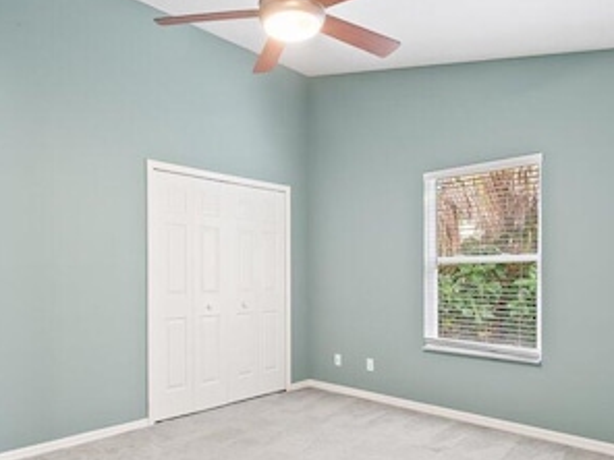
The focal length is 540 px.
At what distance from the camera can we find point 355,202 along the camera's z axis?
526 centimetres

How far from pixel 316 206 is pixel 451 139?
4.79 ft

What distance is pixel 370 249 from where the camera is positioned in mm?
5130

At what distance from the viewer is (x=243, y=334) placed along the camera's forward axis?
15.8ft

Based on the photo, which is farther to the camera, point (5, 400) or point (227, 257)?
point (227, 257)

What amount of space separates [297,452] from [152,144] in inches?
98.1

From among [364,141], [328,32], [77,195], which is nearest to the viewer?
[328,32]

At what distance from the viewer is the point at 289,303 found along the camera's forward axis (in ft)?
17.3

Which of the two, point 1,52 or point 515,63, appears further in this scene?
point 515,63

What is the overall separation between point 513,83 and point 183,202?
268cm

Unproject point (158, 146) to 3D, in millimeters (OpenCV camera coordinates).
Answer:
(-1163, -635, 4182)

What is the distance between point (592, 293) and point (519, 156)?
3.67ft

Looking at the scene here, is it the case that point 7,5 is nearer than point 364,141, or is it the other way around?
point 7,5

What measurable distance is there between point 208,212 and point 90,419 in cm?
189

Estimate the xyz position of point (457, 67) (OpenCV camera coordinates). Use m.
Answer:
(1.18, -1.29, 4.68)

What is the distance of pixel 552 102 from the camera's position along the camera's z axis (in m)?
4.22

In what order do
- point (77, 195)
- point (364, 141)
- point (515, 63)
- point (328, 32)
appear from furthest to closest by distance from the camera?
point (364, 141), point (515, 63), point (77, 195), point (328, 32)

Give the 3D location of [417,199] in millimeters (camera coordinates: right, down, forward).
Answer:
(929, -236, 4869)

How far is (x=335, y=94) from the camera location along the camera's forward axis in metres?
5.46

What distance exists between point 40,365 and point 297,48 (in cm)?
323

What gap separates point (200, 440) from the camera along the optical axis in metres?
3.67

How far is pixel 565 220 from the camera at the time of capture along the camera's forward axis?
4105 millimetres

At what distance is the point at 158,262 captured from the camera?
4.10 metres
